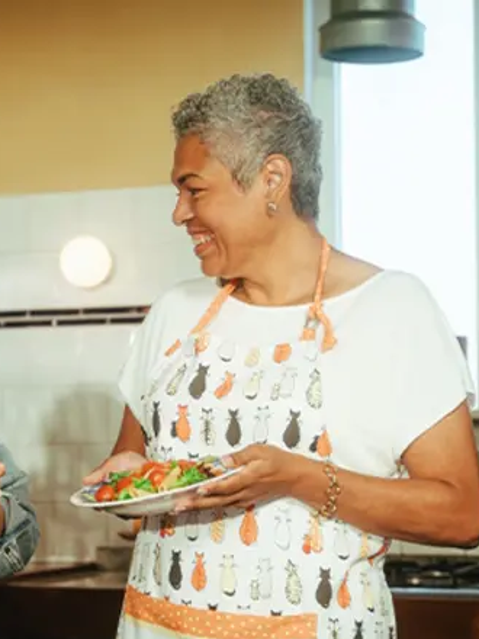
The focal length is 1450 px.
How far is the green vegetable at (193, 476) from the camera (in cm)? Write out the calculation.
Edges: (174, 477), (215, 476)
Actual size ≈ 5.8 cm
Size in the image = √((215 − 174)² + (477 − 476)²) = 41 px
Distance from the camera = focal length × actual size / size in the image = 1450 × 5.8 / 41 = 205.1 cm
